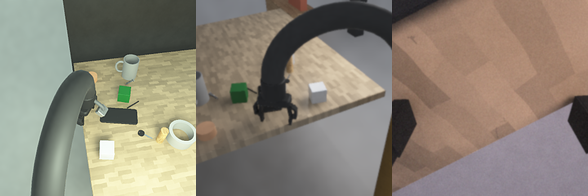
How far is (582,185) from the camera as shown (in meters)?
1.294

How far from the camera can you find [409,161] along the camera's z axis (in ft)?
0.407

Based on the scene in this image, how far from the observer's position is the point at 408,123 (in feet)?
0.286

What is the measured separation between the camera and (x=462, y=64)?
81 millimetres

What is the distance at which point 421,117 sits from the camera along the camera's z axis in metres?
0.100

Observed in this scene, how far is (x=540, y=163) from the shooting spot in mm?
1149

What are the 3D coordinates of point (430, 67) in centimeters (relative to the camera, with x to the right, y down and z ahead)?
(-2.7, -1.4, 8.2)

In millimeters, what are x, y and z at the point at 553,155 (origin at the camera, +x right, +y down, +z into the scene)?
(398, 358, 1099)

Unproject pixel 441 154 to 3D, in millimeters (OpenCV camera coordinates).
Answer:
(-33, 38, 119)

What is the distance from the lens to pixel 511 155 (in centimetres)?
111.0

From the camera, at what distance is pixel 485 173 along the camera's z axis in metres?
1.232

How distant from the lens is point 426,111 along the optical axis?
97mm
